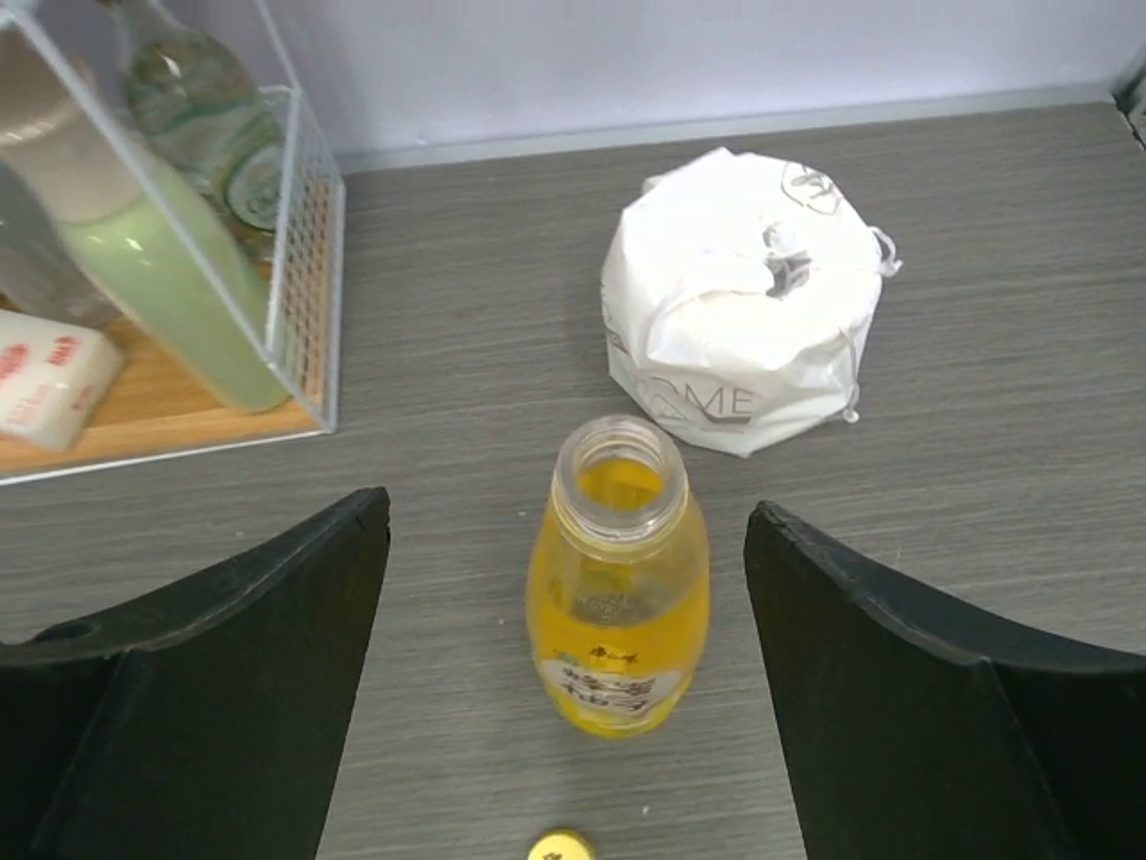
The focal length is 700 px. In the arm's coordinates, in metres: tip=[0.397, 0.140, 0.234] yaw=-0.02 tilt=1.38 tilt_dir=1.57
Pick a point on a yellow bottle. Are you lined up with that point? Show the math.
Yellow bottle: at (618, 568)
Spot straight below the gripper: (577, 562)
Offset right in the picture ≈ 0.010 m
Offset up in the picture ≈ -0.002 m
Picture right, in the arm's axes = (cos(yaw), sin(yaw)) = (cos(-0.02), sin(-0.02)) = (1.000, -0.020)
Picture up, in the arm's axes = (-sin(yaw), cos(yaw)) = (0.020, 1.000)
Move = offset right × picture right + offset up × picture up = 0.010 × (1.000, -0.020) + (-0.002) × (0.020, 1.000) = (0.010, -0.002) m
New position = tip + move = (0.397, 0.140) + (0.010, -0.002) = (0.407, 0.138) m
Length of the move = √(0.010² + (-0.002)²) = 0.010 m
Lined up (within 0.02 m)? 0.010 < 0.02, so yes
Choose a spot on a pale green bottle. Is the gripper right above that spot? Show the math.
Pale green bottle: at (117, 233)
Spot straight below the gripper: (577, 562)
Offset right in the picture ≈ -0.191 m
Offset up in the picture ≈ 0.148 m
Picture right, in the arm's axes = (cos(yaw), sin(yaw)) = (cos(-0.02), sin(-0.02)) = (1.000, -0.020)
Picture up, in the arm's axes = (-sin(yaw), cos(yaw)) = (0.020, 1.000)
Move = offset right × picture right + offset up × picture up = -0.191 × (1.000, -0.020) + 0.148 × (0.020, 1.000) = (-0.188, 0.152) m
New position = tip + move = (0.397, 0.140) + (-0.188, 0.152) = (0.209, 0.292) m
Length of the move = √((-0.188)² + 0.152²) = 0.242 m
Lined up (within 0.02 m)? 0.242 ≥ 0.02, so no
